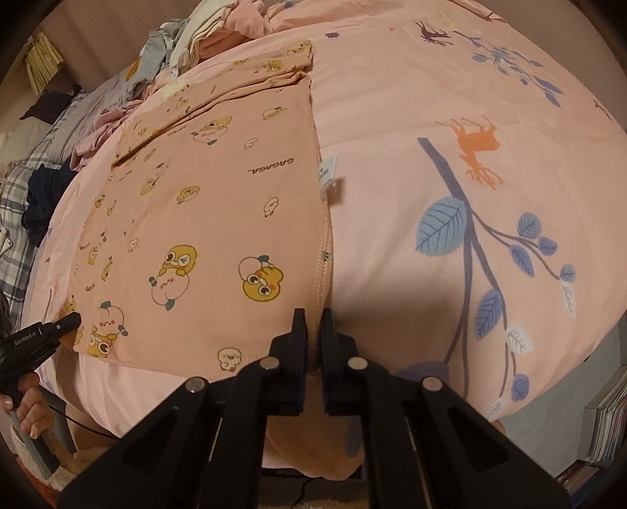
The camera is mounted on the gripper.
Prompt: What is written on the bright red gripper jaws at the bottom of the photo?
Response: The gripper jaws at the bottom are black, not bright red, and no writing can be seen on them.

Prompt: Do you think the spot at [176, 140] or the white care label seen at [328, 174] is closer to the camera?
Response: white care label seen at [328, 174]

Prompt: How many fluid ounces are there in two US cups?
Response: Two US cups hold 16 US fluid ounces.

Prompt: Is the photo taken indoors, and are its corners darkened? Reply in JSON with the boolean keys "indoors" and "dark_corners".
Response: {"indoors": true, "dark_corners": true}

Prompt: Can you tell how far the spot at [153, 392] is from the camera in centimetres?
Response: 11.7

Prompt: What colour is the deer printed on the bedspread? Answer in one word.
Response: Orange

